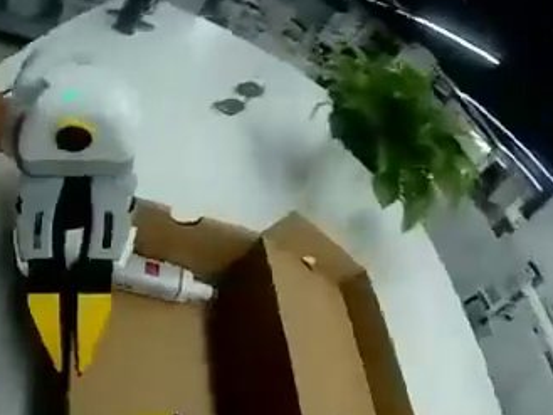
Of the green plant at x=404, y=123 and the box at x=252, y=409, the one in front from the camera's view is the box.
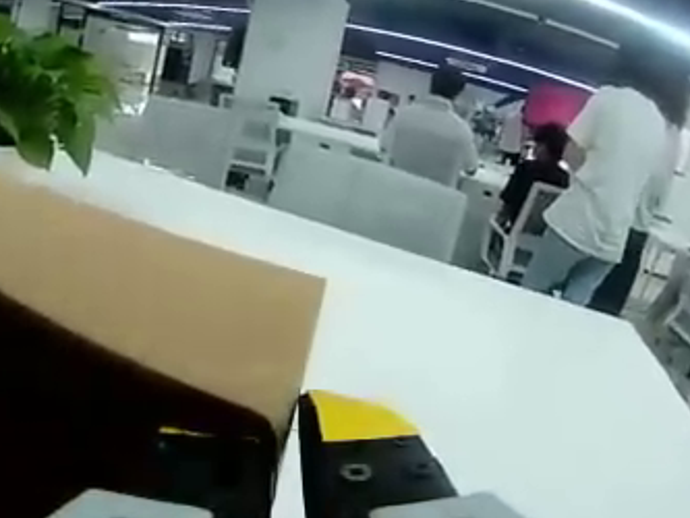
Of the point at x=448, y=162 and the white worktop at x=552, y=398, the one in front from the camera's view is the white worktop at x=552, y=398.
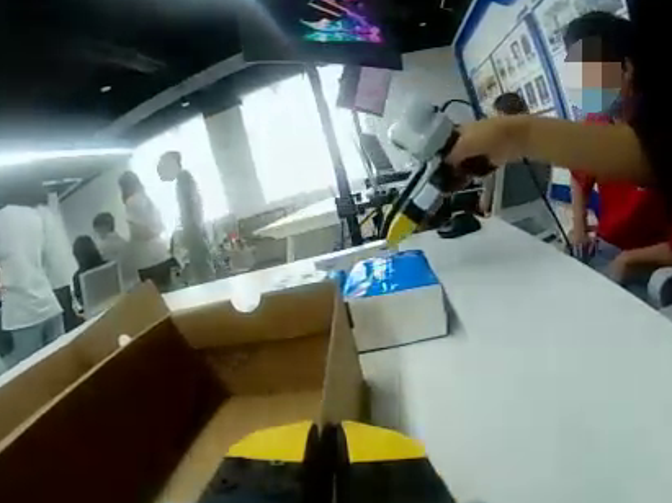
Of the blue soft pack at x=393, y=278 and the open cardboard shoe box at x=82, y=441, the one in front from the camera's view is the open cardboard shoe box.
